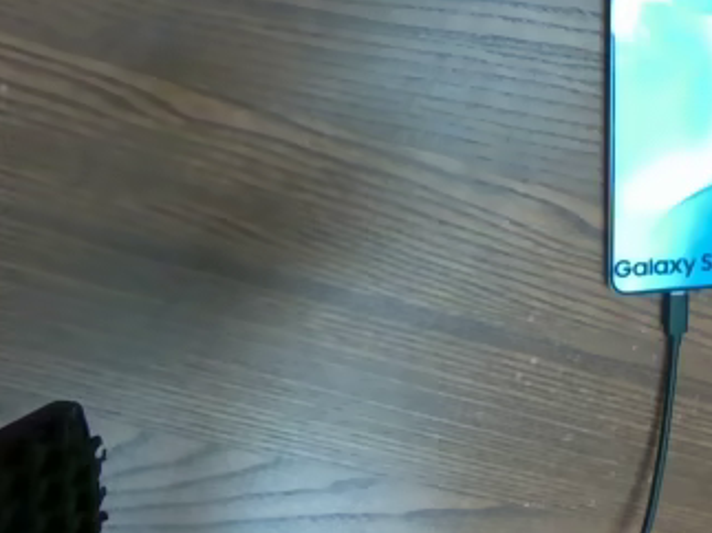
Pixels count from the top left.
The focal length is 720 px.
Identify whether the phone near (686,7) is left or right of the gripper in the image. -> Right.
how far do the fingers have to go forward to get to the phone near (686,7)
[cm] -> Approximately 26.8 cm.
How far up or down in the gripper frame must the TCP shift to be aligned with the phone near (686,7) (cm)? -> Moving 0.3 cm up aligns it.
